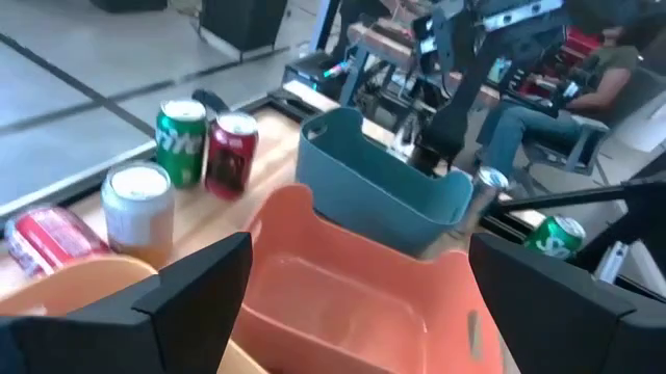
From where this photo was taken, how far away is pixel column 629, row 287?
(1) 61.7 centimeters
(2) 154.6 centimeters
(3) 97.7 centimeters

1

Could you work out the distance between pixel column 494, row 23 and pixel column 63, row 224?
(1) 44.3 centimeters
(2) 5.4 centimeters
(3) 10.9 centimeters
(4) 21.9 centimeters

1

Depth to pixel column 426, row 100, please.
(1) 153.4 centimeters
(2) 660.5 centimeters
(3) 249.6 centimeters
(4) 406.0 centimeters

3

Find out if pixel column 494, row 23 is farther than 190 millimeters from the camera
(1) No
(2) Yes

2

